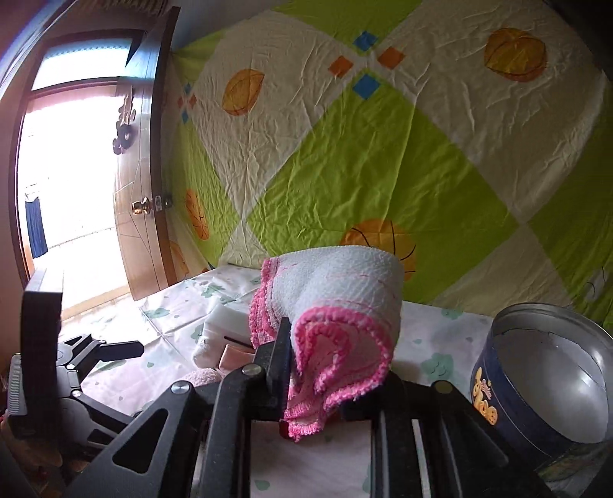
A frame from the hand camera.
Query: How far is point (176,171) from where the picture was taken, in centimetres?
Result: 66.4 cm.
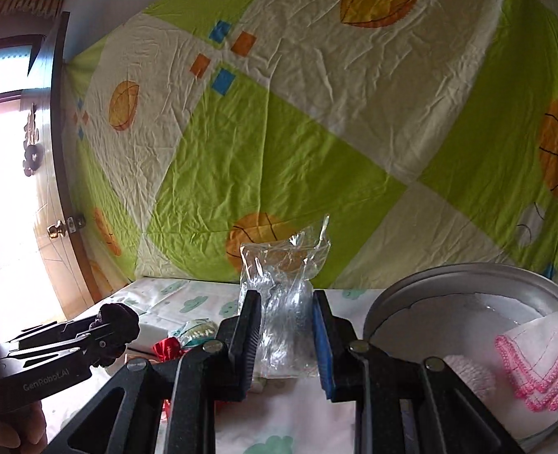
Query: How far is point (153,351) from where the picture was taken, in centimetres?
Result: 29.4 cm.
